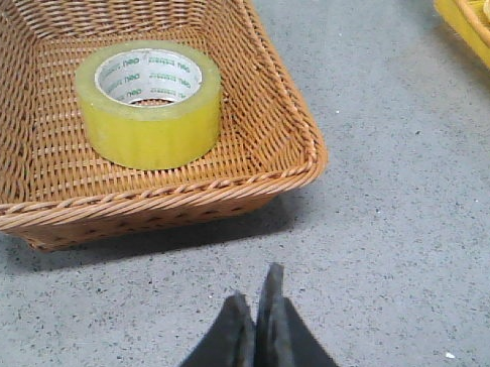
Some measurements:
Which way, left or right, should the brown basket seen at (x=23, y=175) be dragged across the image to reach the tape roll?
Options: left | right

right

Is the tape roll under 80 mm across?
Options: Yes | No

No

